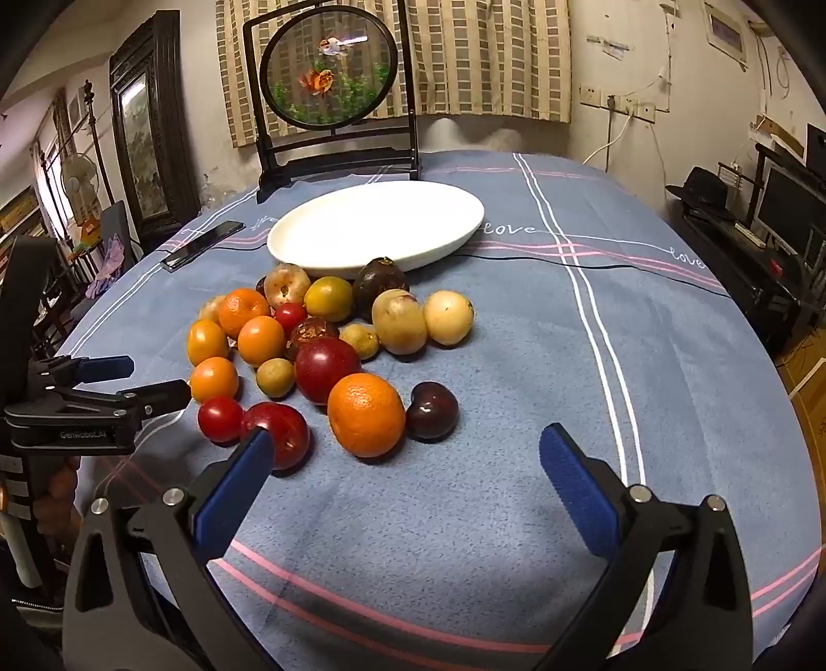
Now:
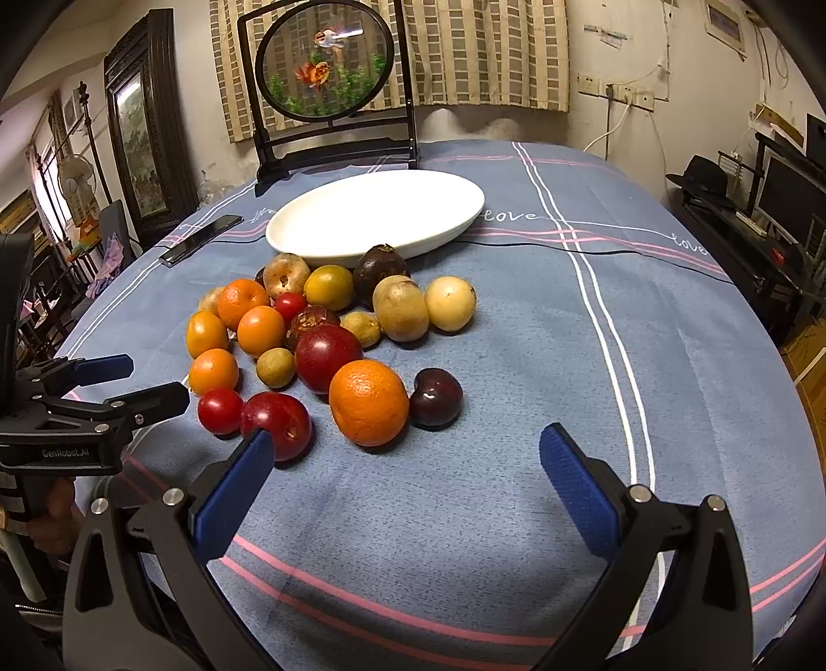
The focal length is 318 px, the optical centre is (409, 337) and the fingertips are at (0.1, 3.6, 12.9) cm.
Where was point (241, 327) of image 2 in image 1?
[241, 336]
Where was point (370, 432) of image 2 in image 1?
[367, 444]
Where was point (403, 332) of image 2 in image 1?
[401, 345]
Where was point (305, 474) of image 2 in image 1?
[303, 482]
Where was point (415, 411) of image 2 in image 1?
[411, 424]
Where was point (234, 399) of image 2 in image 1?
[234, 408]
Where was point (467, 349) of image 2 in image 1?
[463, 363]
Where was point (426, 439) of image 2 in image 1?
[421, 451]
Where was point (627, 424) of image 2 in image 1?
[619, 439]
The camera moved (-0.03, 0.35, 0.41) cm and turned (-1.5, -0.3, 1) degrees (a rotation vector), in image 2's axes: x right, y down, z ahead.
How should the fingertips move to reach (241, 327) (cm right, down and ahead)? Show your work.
Match in image 1: (241, 336)
Lens distortion: too large to triangulate
Depth by eye ≈ 20.7 cm
Right of the camera ≈ -12.1 cm
Down from the camera ≈ -0.7 cm
Offset = (right, down, depth) − fingertips = (-12.1, -0.7, 20.7) − (0.1, 3.6, 12.9) = (-12.2, -4.3, 7.8) cm
Between the fingers? no
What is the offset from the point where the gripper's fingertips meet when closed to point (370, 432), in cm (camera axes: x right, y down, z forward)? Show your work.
Match in image 1: (367, 444)
Lens distortion: small
Without the rotation = (367, 444) rotated by (1.5, 0.3, -1) degrees = (371, 435)
Parallax in y = 435 − 432 = 3 px, too small to triangulate
Depth by eye ≈ 14.4 cm
Right of the camera ≈ -1.8 cm
Down from the camera ≈ 4.5 cm
Offset = (right, down, depth) − fingertips = (-1.8, 4.5, 14.4) − (0.1, 3.6, 12.9) = (-1.9, 0.9, 1.5) cm
Between the fingers? maybe
